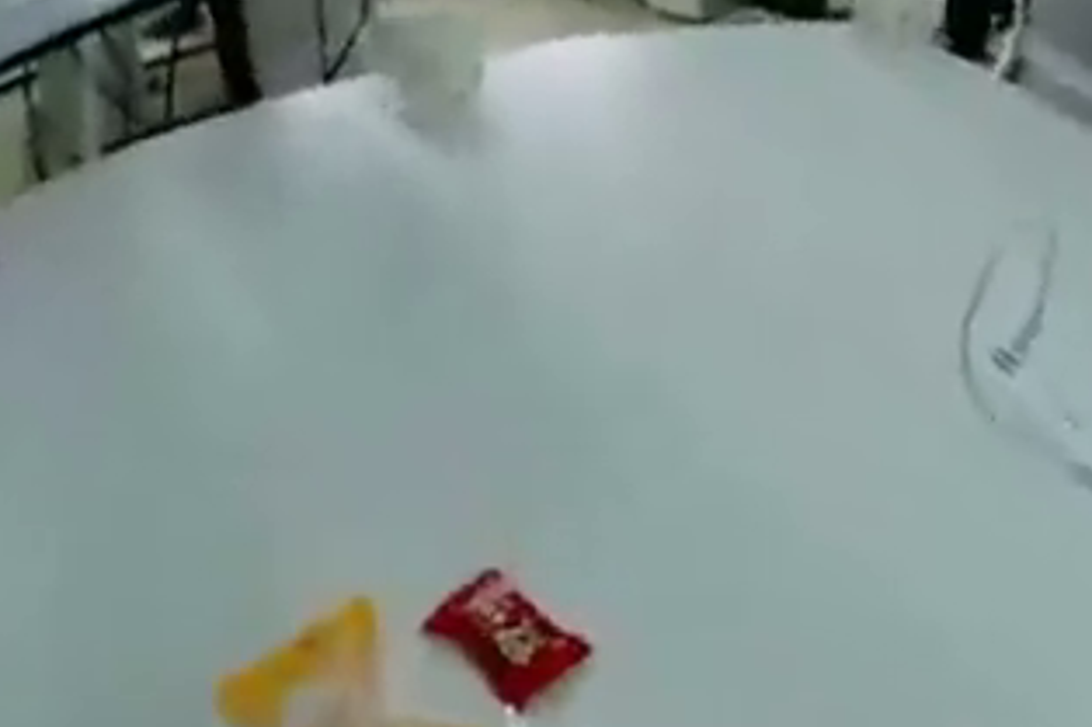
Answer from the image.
Question: Suppose the yellow packet at (300, 680) gets nudged to the left in the picture; would it end up more centred?
Answer: no

Question: From which side of the photo should a sideways-moving cover start so that the yellow packet at (300, 680) stays visible longer than the red packet at (509, 624), left or right?
Answer: right

